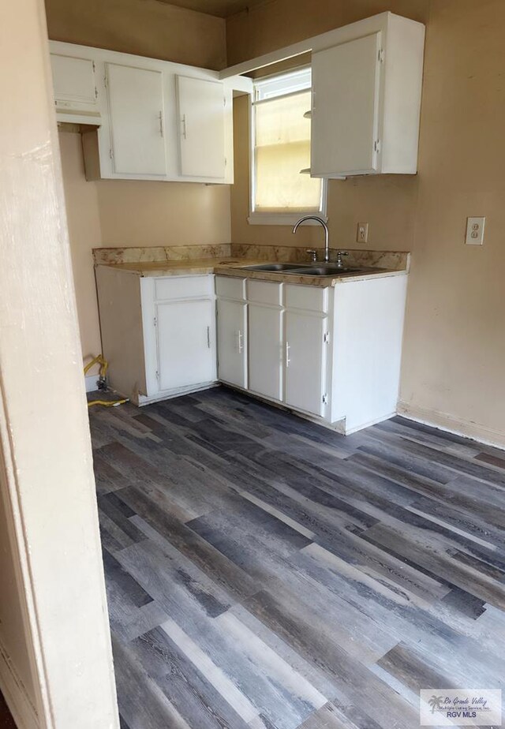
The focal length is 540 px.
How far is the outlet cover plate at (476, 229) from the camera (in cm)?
272.3
